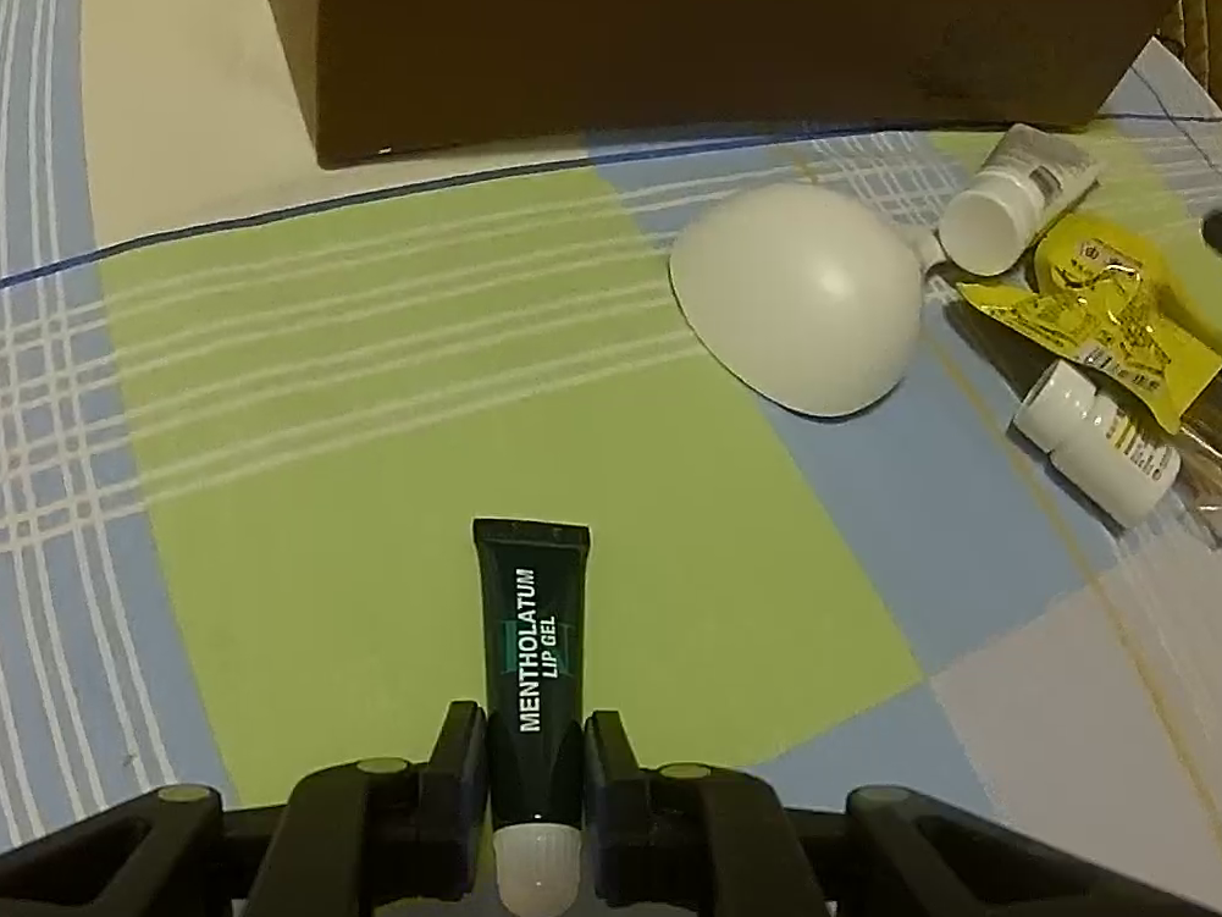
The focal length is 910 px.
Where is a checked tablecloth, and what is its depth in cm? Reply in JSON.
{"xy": [72, 464], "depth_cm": 18.2}
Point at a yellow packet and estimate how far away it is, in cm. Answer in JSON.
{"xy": [1110, 316], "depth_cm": 23.8}
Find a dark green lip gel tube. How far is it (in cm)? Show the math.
Pixel: (535, 633)
Edges: (488, 719), (582, 719)
Size in pixels = 582 - 488 = 94 px
Real size ~ 1.4 cm
Depth = focal length * real size / size in pixels = 910 * 1.4 / 94 = 13.6 cm
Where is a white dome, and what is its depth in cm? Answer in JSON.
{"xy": [790, 303], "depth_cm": 21.8}
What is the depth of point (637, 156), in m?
0.261
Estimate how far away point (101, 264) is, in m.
0.207
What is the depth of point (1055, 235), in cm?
26.4
